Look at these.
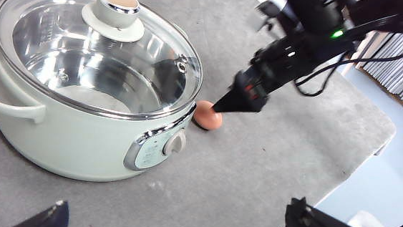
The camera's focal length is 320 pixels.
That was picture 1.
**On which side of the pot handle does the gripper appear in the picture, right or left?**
right

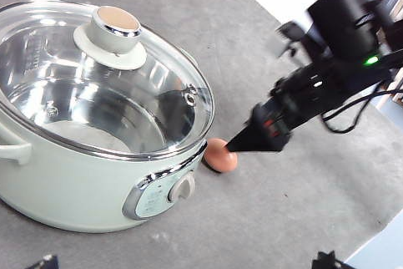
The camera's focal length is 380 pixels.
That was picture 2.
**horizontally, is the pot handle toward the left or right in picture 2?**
left

